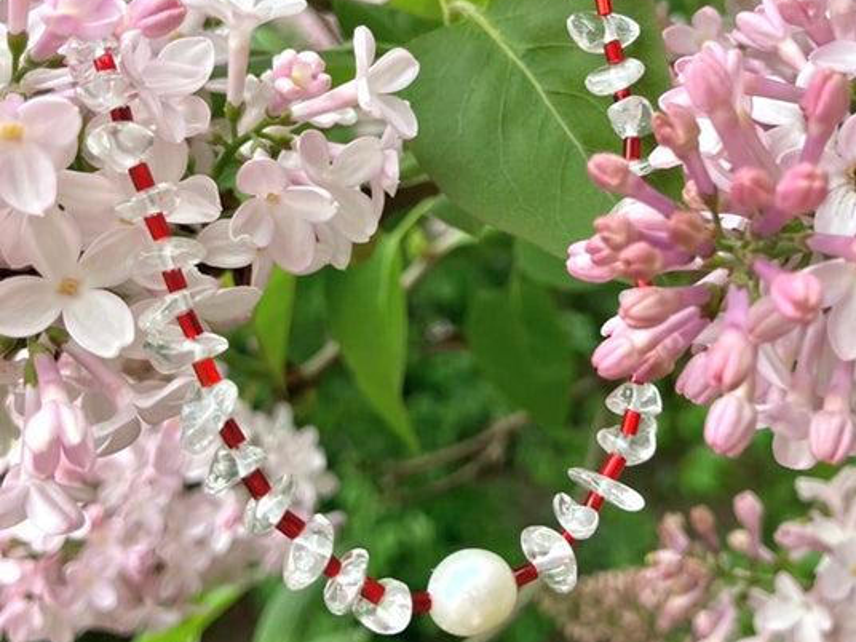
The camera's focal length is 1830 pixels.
<question>What distance is the white pearl bead located at (471, 593) from the camera at, in cm? Reply in plain English.</question>
<answer>Looks like 21.7 centimetres.</answer>
<question>Compute the norm of the vector from the clear quartz chip bead located at (181, 348) to the green leaf located at (523, 106). Report lengths in cm. Reply in plain English.</question>
<answer>About 6.4 centimetres, straight-line.</answer>
<question>Give me the width of the white pearl bead located at (471, 593), please. Report lengths in cm. Reply in plain English.</question>
<answer>That'd be about 1.0 centimetres.</answer>
<question>Please tell me whether the green leaf located at (523, 106) or the clear quartz chip bead located at (181, 348) is farther from the camera. Reply in plain English.</question>
<answer>the green leaf</answer>
